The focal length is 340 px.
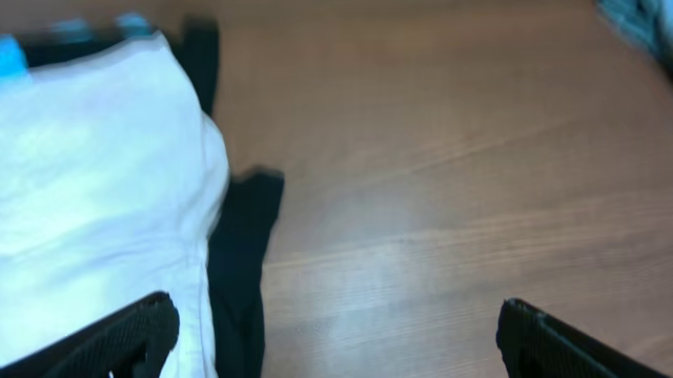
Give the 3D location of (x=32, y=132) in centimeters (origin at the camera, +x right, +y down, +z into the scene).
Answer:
(-33.5, -6.2, 37.0)

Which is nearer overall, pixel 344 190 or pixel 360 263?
pixel 360 263

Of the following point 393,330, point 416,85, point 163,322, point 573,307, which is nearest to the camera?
point 163,322

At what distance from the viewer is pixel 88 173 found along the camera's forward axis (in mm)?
345

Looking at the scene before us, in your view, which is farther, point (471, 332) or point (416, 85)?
point (416, 85)

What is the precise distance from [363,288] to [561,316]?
21.9 centimetres

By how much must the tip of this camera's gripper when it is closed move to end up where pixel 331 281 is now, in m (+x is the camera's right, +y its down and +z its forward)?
(-0.005, 0.066, 0.272)

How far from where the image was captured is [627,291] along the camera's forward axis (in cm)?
38.7

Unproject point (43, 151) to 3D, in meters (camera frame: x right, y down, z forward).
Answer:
(-0.311, -0.040, 0.357)

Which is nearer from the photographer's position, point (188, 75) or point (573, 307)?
point (573, 307)

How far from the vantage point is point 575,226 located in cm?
41.6

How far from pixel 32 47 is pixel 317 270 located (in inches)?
17.35

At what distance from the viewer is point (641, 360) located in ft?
1.171

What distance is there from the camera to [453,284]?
376mm

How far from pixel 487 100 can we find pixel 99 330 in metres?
0.520

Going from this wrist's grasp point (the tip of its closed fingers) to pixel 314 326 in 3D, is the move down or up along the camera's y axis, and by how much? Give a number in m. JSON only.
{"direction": "down", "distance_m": 0.106}

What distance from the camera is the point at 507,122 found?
475 millimetres

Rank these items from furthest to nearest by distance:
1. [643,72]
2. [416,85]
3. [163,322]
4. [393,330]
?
[643,72] > [416,85] > [393,330] > [163,322]

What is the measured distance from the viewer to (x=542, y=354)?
76 millimetres

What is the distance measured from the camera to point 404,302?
36.3 cm

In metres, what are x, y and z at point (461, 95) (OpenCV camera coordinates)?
(0.177, -0.136, 0.489)

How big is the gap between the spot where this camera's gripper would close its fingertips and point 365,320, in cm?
27.9

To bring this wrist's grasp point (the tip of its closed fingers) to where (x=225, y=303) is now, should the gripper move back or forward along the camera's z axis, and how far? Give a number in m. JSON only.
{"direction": "forward", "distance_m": 0.228}

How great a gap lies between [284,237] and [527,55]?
0.471 metres

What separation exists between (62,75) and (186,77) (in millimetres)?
151

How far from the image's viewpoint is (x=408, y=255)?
1.263 feet

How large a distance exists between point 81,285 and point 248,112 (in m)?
0.262
